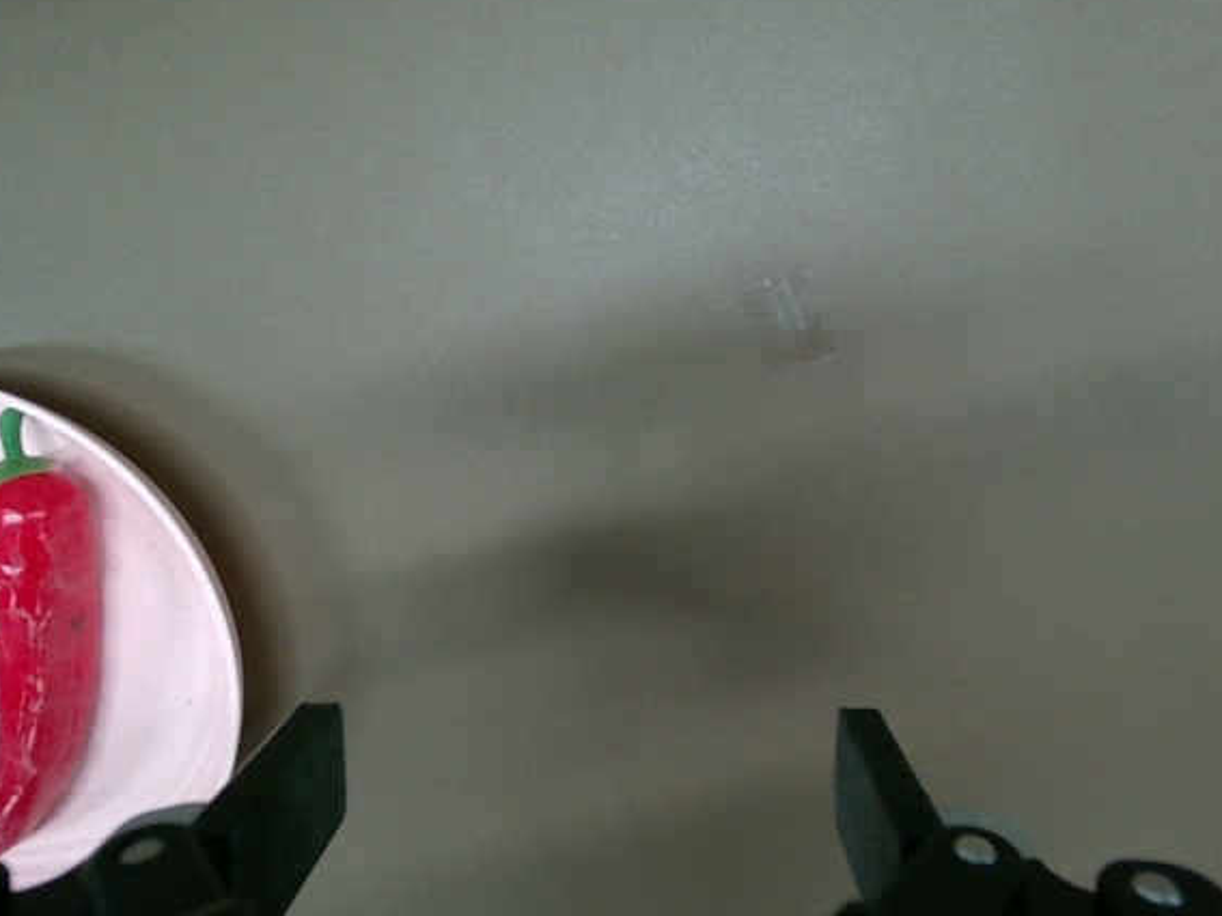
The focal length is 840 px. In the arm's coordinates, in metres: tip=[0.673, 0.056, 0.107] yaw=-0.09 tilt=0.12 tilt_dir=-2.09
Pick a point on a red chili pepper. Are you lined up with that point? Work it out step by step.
Red chili pepper: at (29, 550)
Going straight down, the gripper lands at: (632, 527)
Offset right in the image: about -0.182 m
Offset up in the image: about 0.005 m (measured in the arm's xy plane; from this camera angle, the point appears below the landing spot)
Image right, in the arm's axes = (cos(yaw), sin(yaw)) = (cos(-0.09), sin(-0.09)) = (0.996, -0.090)
Image up, in the arm's axes = (-sin(yaw), cos(yaw)) = (0.090, 0.996)
Move = offset right * image right + offset up * image up = -0.182 * (0.996, -0.090) + 0.005 * (0.090, 0.996) = (-0.181, 0.021) m
Goal = tip + move = (0.673, 0.056) + (-0.181, 0.021) = (0.492, 0.077) m
Distance to move = sqrt((-0.181)^2 + 0.021^2) = 0.182 m
Lined up (within 0.02 m)? 0.182 >= 0.02, so no
